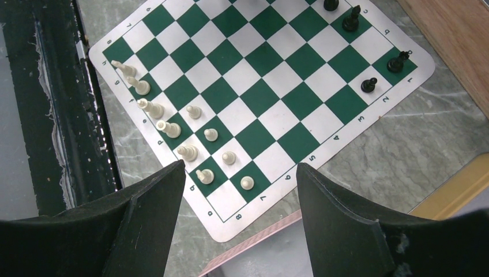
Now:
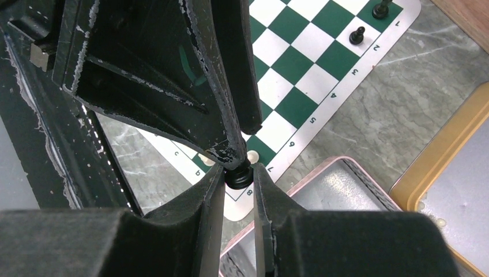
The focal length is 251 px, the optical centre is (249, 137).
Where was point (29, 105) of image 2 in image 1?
[44, 91]
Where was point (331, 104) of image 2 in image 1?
[333, 146]
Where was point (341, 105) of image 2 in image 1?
[342, 148]
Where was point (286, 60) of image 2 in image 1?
[296, 95]
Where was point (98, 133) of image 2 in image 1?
[104, 130]
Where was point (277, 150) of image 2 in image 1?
[273, 180]
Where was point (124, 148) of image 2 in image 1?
[126, 149]
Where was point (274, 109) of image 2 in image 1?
[276, 140]
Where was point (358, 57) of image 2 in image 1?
[367, 106]
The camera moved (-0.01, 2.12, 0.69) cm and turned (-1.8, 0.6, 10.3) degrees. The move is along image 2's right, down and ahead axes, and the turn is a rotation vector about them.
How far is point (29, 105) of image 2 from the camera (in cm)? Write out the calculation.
Same point in image 1: (44, 91)
Lens distortion: small
With the camera's turn undone = (44, 91) rotated by (1.8, -0.6, -10.3) degrees = (33, 121)
Disparity in y = 121 - 105 = 16 px
Pixels from centre = 121 - 137 = -16 px
Depth = (focal length · move down - pixels from centre · move ahead) / disparity = (251 · 2.12 - (-16) · 0.69) / 16 = (532.12 - (-11.04)) / 16 = 543.16 / 16 = 33.9 cm
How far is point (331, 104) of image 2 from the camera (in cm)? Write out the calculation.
Same point in image 1: (333, 146)
Lens distortion: small
With the camera's turn undone = (333, 146) rotated by (1.8, -0.6, -10.3) degrees = (330, 123)
Disparity in y = 123 - 104 = 19 px
Pixels from centre = 123 - 137 = -14 px
Depth = (focal length · move down - pixels from centre · move ahead) / disparity = (251 · 2.12 - (-14) · 0.69) / 19 = (532.12 - (-9.66)) / 19 = 541.78 / 19 = 28.5 cm
